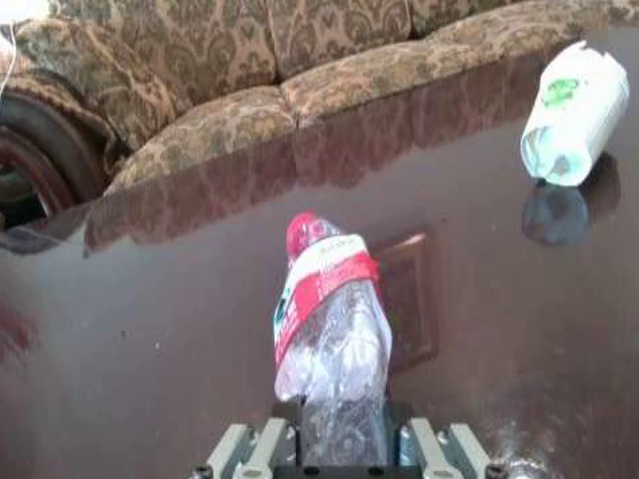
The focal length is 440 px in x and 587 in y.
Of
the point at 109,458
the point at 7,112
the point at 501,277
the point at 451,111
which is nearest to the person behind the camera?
the point at 109,458

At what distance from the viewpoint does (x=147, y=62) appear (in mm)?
1535

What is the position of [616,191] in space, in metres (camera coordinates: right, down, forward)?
(0.243, -0.029, 0.361)

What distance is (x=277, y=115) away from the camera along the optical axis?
1.18 m

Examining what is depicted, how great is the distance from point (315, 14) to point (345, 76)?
0.44 m

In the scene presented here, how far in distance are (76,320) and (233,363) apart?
197 millimetres

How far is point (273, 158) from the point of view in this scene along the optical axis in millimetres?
648

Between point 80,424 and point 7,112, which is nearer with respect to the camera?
point 80,424

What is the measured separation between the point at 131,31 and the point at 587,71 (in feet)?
4.90

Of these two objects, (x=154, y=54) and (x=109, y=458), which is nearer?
(x=109, y=458)

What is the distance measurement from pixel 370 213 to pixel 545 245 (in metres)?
0.16

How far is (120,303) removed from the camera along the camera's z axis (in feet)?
1.32

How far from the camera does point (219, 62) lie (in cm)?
157.5

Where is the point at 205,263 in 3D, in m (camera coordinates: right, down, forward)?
(-0.113, 0.018, 0.429)

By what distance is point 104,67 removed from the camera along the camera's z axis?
1.20m

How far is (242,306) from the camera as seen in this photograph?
0.35 metres

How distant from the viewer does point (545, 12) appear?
1328 mm

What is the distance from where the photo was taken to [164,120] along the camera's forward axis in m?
1.32

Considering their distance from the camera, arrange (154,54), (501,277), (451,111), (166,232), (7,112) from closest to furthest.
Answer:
(501,277)
(166,232)
(451,111)
(7,112)
(154,54)

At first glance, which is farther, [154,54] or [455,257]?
[154,54]

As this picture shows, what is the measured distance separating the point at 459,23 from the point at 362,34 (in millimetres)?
343

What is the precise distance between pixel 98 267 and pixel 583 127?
1.634ft

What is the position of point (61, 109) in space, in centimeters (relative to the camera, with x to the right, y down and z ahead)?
(-63.9, -24.0, 107.6)
